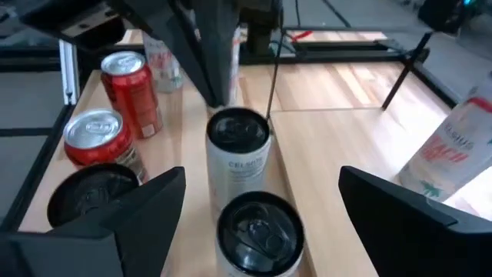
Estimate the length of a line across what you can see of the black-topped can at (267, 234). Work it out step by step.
Actual size ≈ 5.3 cm
Endpoints: (216, 234), (304, 234)
Size in the image = 304 - 216 = 88 px
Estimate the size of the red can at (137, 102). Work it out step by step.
Actual size ≈ 12.8 cm
Endpoints: (117, 52), (150, 136)
Size in the image = √((150 - 117)² + (136 - 52)²) = 90 px
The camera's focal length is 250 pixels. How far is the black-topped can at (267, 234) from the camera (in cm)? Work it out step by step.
Depth = focal length · actual size / size in the image = 250 · 5.3 / 88 = 15.1 cm
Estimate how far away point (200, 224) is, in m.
0.310
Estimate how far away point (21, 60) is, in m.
0.515
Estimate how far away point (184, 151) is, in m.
0.388
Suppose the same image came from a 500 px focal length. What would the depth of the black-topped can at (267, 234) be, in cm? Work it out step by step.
Depth = focal length · actual size / size in the image = 500 · 5.3 / 88 = 30.1 cm
